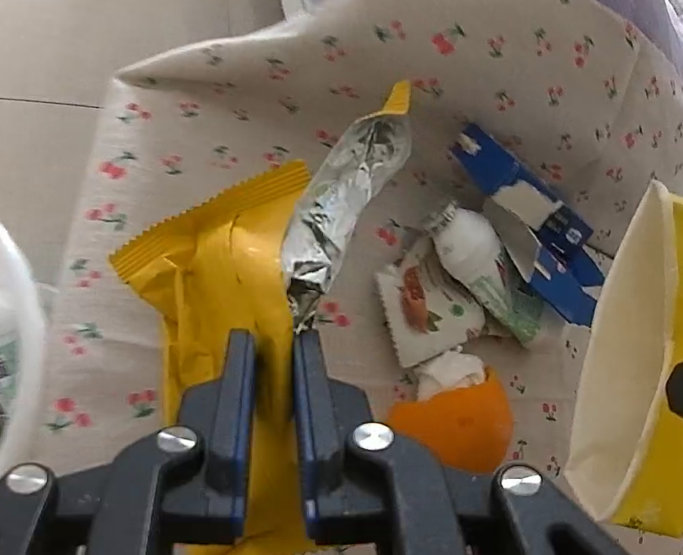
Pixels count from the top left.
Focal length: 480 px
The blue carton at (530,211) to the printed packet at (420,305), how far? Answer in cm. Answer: 8.0 cm
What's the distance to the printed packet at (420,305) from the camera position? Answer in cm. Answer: 25.0 cm
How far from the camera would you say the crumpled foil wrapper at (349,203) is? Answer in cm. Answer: 15.0 cm
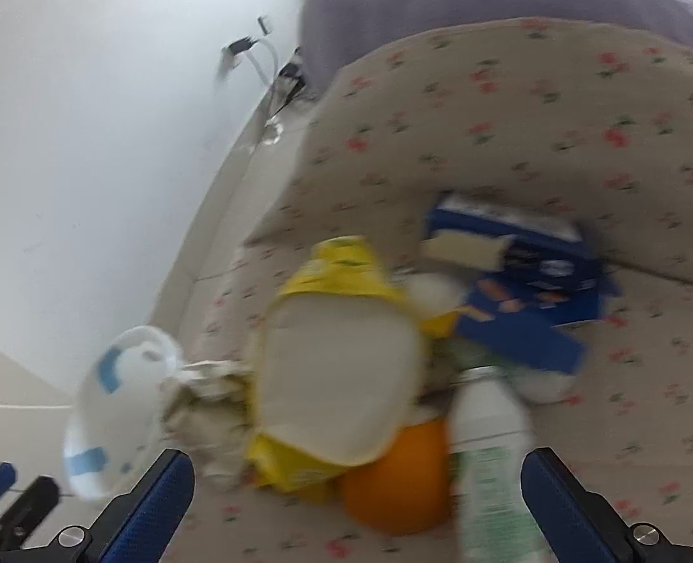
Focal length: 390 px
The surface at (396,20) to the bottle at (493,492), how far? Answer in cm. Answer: 26.1 cm
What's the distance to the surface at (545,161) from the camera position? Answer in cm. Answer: 18.6 cm
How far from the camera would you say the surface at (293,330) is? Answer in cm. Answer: 16.9 cm
